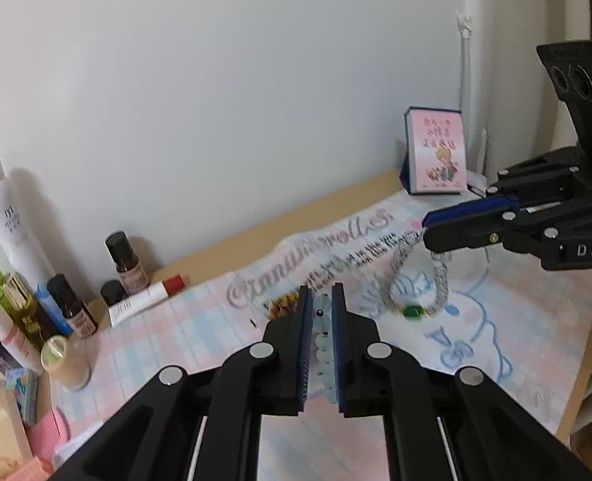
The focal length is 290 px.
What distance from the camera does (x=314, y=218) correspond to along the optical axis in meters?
0.46

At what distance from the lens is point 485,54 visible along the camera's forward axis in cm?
52.7

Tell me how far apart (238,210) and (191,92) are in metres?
0.19

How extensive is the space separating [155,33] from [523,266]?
0.57 m

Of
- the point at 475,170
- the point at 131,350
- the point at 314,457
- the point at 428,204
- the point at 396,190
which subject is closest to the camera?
the point at 314,457

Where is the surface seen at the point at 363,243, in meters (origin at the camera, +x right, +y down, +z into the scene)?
(0.093, 0.004, 0.396)

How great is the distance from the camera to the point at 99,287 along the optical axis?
0.35m

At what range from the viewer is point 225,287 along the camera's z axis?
0.35m

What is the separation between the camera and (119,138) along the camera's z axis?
11.82 inches

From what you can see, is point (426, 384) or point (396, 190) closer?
point (426, 384)

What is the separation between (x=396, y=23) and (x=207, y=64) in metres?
0.39

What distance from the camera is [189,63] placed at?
0.31m

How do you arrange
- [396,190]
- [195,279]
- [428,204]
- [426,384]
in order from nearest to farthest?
[426,384] → [195,279] → [428,204] → [396,190]

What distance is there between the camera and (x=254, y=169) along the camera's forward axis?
1.422ft

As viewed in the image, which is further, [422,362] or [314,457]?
[422,362]

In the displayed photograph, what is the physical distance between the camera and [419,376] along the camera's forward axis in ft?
0.22

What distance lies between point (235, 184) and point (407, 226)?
0.27 meters

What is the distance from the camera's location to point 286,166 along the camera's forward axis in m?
0.46

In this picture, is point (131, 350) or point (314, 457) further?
point (131, 350)

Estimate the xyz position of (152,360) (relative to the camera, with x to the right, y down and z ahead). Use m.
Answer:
(-0.153, 0.126, 0.263)

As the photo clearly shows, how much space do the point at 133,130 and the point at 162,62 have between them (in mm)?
93

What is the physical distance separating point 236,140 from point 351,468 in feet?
1.33

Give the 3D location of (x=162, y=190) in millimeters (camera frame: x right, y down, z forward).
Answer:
(-183, -65, 365)
